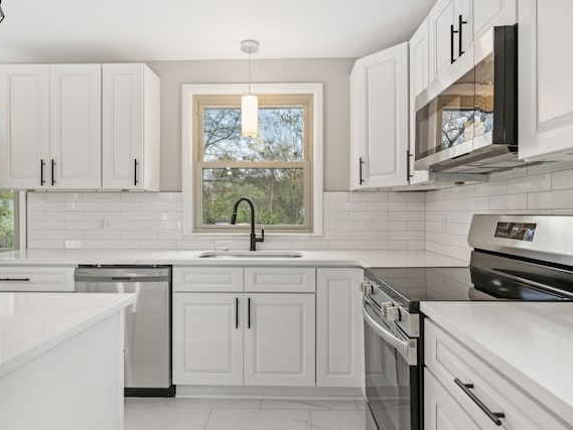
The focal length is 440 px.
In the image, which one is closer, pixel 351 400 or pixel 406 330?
pixel 406 330

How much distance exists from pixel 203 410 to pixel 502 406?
212 cm

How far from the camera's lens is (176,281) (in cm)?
272

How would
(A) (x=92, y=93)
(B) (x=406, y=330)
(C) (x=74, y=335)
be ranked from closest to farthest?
1. (C) (x=74, y=335)
2. (B) (x=406, y=330)
3. (A) (x=92, y=93)

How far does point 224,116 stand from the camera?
3500mm

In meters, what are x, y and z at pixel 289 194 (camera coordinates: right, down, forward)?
(0.02, -0.16, 3.48)

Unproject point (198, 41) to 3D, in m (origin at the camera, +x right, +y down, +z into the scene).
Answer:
(-0.61, -1.21, 3.05)

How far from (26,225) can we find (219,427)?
2218 millimetres

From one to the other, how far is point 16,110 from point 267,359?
2.44 meters

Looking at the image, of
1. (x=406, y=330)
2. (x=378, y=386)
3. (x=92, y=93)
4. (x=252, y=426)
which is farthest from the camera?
(x=92, y=93)

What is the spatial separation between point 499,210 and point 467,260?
0.46 meters

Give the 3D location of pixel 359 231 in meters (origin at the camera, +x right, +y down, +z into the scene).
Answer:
(0.56, 0.12, 3.35)

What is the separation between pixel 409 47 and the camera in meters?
2.65

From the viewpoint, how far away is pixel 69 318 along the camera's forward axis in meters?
1.22

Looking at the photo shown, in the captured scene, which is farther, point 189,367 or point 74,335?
point 189,367

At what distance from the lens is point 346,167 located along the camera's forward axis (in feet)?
11.1

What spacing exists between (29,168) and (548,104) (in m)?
3.13

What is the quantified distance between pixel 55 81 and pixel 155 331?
1.87 meters

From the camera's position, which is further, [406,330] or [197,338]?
[197,338]

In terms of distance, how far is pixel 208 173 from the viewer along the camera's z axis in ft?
11.4

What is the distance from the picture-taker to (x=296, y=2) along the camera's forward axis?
2517mm

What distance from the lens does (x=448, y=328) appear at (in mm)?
1212

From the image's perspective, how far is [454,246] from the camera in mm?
2776
